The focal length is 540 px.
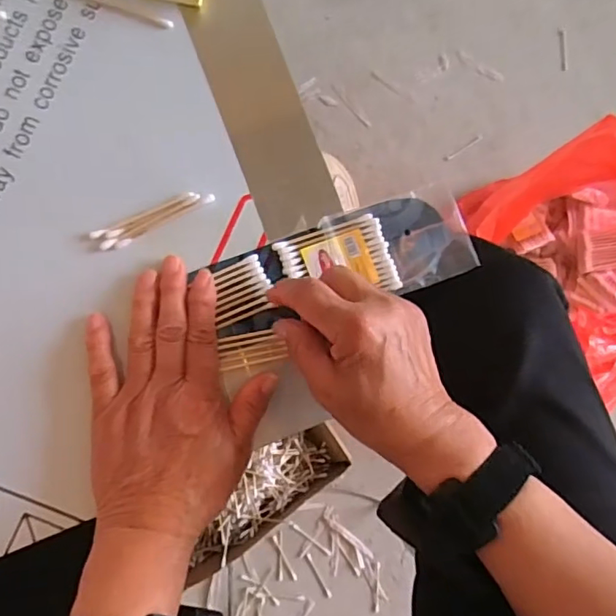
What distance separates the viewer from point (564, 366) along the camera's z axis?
1.139ft

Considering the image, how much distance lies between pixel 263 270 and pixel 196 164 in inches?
3.29

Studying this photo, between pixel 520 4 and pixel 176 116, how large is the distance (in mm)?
774

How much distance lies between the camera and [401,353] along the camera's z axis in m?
0.30

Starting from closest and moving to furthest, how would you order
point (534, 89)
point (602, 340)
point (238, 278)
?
1. point (238, 278)
2. point (602, 340)
3. point (534, 89)

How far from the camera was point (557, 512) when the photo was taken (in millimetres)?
280

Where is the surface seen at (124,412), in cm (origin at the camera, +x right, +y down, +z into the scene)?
(-11.0, 6.2, 32.5)

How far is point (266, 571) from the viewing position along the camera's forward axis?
0.78m

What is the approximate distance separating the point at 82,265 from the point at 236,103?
0.488 feet

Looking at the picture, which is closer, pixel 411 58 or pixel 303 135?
pixel 303 135

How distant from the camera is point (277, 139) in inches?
14.59

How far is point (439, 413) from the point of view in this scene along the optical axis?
0.987 ft

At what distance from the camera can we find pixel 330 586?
2.589 feet

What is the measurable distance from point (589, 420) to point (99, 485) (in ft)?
1.00

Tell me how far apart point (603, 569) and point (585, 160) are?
1.303ft

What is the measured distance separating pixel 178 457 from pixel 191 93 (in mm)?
237

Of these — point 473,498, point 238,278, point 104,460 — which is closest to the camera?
point 473,498

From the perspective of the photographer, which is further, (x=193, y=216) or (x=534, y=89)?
(x=534, y=89)

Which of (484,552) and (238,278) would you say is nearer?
(484,552)

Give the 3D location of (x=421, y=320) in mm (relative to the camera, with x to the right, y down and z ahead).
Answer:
(67, 7, 320)

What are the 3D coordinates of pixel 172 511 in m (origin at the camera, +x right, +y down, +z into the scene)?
(-0.076, 0.114, 0.304)

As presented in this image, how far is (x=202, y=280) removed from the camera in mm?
345

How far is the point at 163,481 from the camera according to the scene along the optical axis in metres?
0.31
